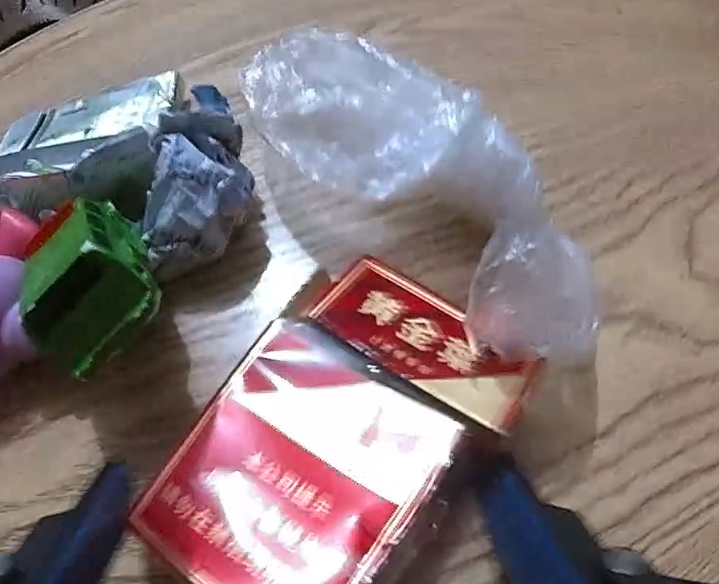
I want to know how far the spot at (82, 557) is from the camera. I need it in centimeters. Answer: around 7.1 cm
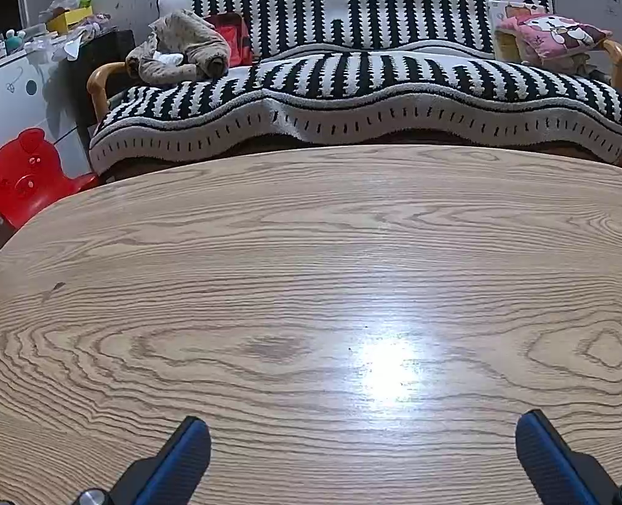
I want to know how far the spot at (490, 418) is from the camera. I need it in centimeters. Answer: around 19.9 cm
